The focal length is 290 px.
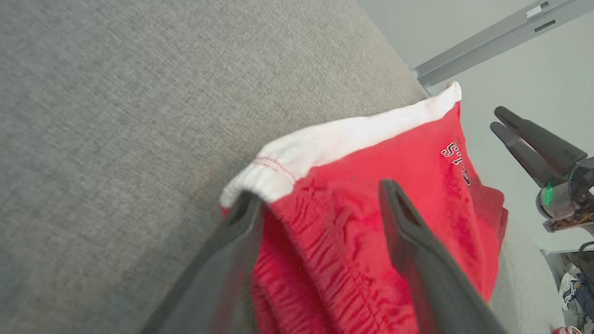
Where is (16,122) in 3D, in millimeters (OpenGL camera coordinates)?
(-88, 14, -92)

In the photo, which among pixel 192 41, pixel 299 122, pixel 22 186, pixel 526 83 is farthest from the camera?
pixel 526 83

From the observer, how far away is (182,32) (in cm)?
13.6

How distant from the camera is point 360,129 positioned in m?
0.181

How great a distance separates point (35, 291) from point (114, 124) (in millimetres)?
58

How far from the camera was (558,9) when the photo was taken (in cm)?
46.3

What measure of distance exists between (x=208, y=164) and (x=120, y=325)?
0.212 feet

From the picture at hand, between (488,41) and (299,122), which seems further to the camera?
(488,41)

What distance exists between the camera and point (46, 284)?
8.6 cm

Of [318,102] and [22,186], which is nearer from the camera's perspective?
[22,186]

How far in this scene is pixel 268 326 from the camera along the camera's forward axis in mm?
111

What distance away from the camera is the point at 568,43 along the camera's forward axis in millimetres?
501

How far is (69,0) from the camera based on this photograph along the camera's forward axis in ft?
0.360

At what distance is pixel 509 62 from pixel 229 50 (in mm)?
653

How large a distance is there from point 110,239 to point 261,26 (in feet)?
0.439

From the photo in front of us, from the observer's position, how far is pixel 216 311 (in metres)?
0.065

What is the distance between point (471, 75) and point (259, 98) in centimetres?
64.3

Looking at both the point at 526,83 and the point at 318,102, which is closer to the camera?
the point at 318,102

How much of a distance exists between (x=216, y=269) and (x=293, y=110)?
11.2 cm

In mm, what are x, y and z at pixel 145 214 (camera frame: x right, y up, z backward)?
(-55, -17, -107)

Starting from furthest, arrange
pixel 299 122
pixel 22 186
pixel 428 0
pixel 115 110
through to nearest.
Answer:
pixel 428 0
pixel 299 122
pixel 115 110
pixel 22 186

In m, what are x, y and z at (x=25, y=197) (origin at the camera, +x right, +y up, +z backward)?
(-0.082, -0.009, -0.088)

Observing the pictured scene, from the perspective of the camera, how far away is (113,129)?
0.353ft
